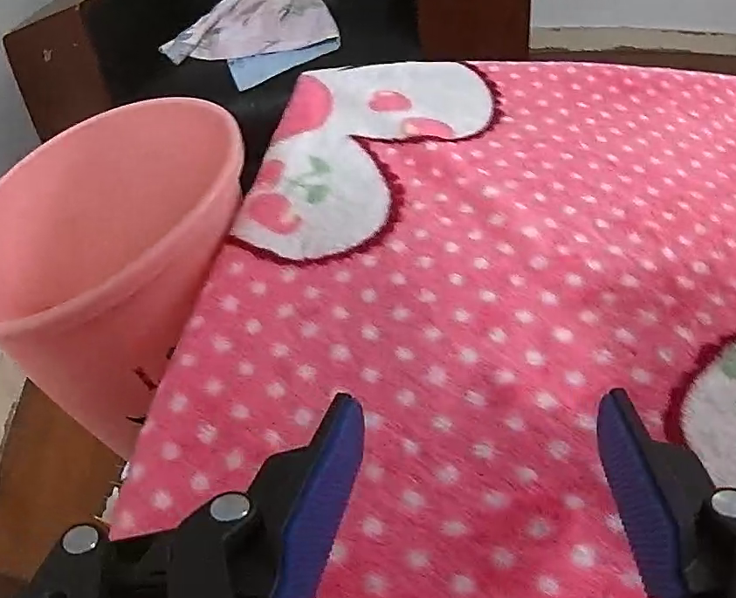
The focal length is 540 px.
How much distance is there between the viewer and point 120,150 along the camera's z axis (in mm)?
383

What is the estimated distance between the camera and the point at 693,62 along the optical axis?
53.72 inches

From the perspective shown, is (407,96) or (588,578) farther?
(407,96)

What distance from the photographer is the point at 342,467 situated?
0.106 m

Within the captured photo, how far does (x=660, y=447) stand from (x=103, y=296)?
235 millimetres

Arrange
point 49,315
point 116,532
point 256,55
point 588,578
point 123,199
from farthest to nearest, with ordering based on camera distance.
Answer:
point 256,55, point 123,199, point 49,315, point 116,532, point 588,578

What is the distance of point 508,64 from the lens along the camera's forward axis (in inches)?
14.60

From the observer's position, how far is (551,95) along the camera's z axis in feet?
1.130

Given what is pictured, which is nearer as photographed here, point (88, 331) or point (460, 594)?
point (460, 594)

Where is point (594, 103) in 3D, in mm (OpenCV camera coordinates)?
(154, -138, 334)

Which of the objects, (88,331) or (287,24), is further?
(287,24)

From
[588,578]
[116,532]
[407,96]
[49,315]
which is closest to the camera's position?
[588,578]

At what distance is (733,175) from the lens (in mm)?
268

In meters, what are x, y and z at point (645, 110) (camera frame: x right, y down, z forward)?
(0.190, -0.133, 0.323)

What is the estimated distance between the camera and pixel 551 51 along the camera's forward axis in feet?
4.795

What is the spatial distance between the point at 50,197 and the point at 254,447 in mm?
302

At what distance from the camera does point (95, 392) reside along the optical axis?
285 mm

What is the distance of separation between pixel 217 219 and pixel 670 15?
171.3cm

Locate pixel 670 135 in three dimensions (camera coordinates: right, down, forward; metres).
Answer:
(0.196, -0.108, 0.302)

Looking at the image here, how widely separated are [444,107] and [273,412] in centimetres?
24.2

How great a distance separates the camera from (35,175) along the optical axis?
1.177 feet

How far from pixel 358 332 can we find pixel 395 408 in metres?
0.043

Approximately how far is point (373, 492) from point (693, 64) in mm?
1758
